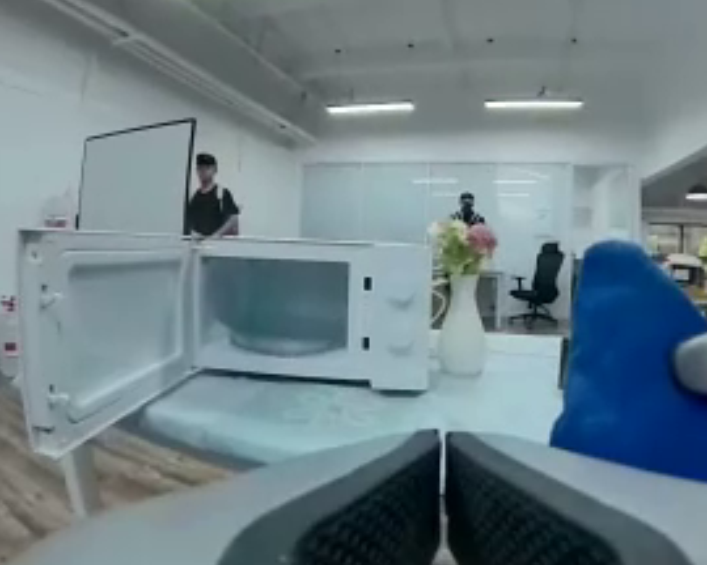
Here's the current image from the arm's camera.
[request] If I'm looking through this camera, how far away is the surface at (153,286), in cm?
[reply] 63.0
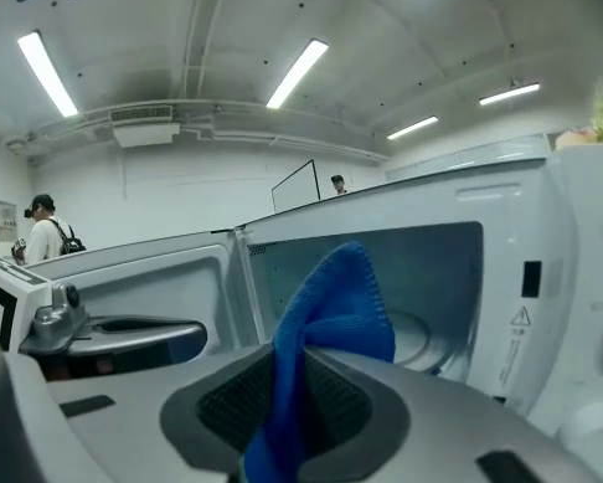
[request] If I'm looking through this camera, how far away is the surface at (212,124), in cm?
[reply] 267.2
